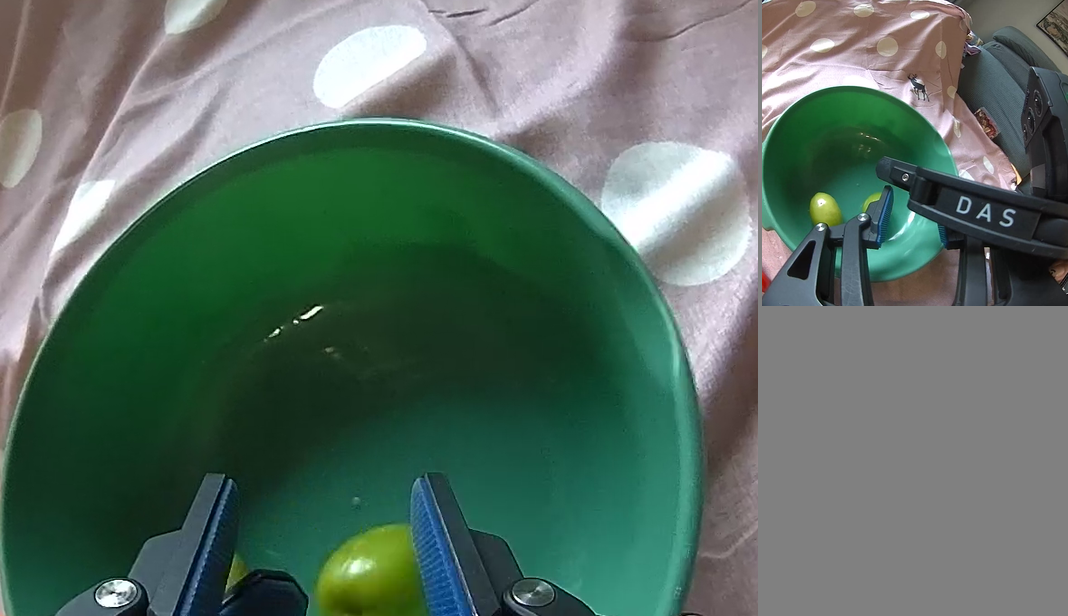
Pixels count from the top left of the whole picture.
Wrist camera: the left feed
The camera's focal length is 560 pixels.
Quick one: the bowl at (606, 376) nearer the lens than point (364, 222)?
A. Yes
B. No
A
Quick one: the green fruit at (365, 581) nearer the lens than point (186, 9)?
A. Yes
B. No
A
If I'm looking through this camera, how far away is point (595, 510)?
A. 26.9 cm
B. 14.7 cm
B
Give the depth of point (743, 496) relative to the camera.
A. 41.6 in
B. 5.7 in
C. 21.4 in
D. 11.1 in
B
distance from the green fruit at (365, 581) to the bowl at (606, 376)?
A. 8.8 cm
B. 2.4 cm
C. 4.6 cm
A
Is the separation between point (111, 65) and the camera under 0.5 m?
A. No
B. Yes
B
